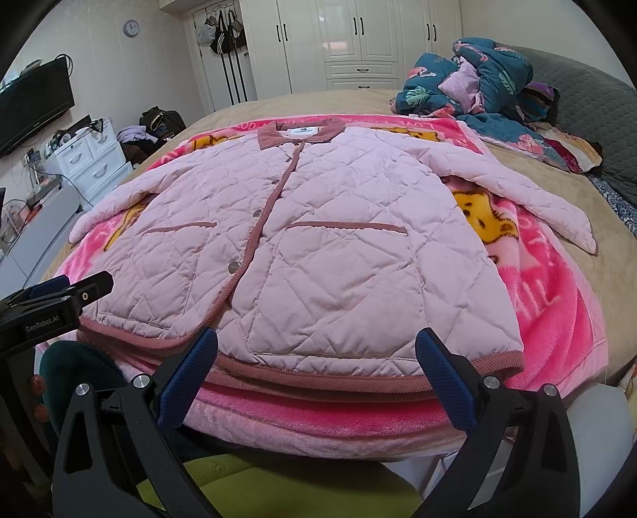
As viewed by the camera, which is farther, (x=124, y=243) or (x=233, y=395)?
(x=124, y=243)

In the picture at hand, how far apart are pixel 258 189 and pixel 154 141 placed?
5.904 feet

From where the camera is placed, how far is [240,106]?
55.37 inches

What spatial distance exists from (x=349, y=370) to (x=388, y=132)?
1.835 ft

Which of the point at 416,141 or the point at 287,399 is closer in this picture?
the point at 287,399

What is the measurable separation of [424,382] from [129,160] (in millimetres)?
2066

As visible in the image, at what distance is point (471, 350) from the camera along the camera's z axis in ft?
0.482

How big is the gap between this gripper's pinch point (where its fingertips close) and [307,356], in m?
0.062

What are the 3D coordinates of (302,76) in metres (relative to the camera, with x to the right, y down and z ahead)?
(-0.150, -1.998, 2.085)

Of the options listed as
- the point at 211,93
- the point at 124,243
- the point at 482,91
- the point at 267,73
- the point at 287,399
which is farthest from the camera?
the point at 211,93

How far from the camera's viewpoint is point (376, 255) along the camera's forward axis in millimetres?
238

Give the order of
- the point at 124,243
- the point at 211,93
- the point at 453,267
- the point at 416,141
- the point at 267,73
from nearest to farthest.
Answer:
the point at 453,267 < the point at 124,243 < the point at 416,141 < the point at 267,73 < the point at 211,93

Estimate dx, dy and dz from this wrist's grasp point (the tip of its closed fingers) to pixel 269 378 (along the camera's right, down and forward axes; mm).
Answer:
(-39, 57, 48)

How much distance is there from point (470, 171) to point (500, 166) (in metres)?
0.127

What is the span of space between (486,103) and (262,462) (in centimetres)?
124.2

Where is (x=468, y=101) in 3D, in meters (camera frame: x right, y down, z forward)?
(0.630, -0.666, 0.703)

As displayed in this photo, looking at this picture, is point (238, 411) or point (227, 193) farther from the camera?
point (227, 193)

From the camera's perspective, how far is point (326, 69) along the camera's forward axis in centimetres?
200.8

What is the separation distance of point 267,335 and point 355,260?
0.354 feet

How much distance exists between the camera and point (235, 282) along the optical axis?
238 millimetres

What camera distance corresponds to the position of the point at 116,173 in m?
1.204

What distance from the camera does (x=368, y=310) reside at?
0.626ft

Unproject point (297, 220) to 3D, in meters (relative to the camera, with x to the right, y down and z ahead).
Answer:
(-0.023, -0.052, 0.304)

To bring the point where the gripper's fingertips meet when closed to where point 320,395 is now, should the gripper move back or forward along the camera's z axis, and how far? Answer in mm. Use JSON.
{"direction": "forward", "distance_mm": 44}

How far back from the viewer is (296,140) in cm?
54.6

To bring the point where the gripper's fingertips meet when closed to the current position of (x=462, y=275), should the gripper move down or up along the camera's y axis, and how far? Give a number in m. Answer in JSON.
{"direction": "up", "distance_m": 0.024}

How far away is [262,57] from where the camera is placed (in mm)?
1900
